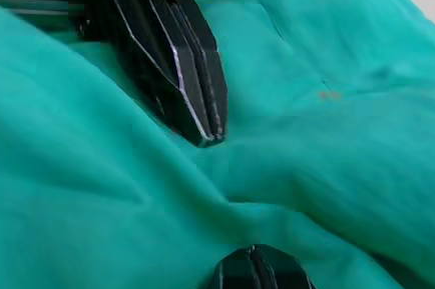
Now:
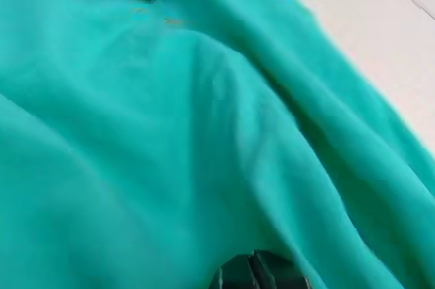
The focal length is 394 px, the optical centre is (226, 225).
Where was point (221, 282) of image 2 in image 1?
on the gripper
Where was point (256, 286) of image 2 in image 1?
on the gripper
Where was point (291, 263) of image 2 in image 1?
on the gripper
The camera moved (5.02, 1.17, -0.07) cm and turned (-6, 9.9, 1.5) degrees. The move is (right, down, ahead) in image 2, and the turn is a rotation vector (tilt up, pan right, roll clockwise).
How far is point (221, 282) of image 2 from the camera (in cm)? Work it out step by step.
Same point in image 1: it moves with the camera, so can't triangulate
Depth by eye ≈ 7.2 cm
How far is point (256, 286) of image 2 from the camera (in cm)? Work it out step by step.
Same point in image 1: it moves with the camera, so can't triangulate
Depth by eye ≈ 7.2 cm
